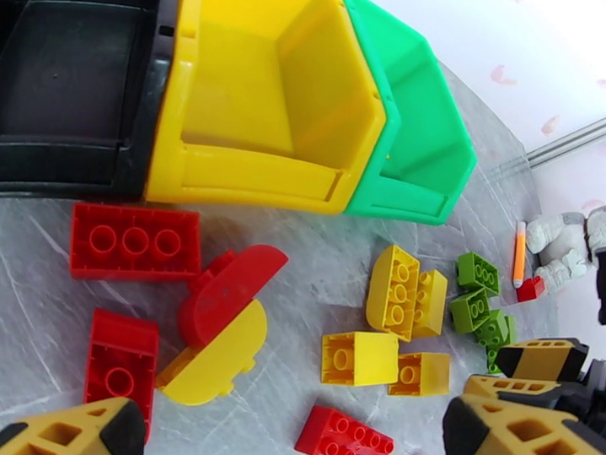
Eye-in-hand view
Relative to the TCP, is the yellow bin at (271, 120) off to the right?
No

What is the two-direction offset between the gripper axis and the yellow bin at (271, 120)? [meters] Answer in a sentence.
To line the gripper up with the yellow bin at (271, 120) in its own frame, it should move 0.019 m to the left and 0.054 m up.

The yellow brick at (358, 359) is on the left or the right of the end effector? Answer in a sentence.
With the gripper as reference, the yellow brick at (358, 359) sits to the right.

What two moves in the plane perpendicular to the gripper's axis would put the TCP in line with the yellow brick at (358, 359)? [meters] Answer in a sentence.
The in-plane displacement from the gripper axis to the yellow brick at (358, 359) amounts to 0.034 m to the right and 0.061 m down.

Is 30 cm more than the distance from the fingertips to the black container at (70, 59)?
Yes

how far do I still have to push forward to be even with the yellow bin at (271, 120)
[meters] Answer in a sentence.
The approach depth from the fingertips to the yellow bin at (271, 120) is about 0.197 m.

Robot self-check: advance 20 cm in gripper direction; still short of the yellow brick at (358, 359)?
No

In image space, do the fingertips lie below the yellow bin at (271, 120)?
Yes.

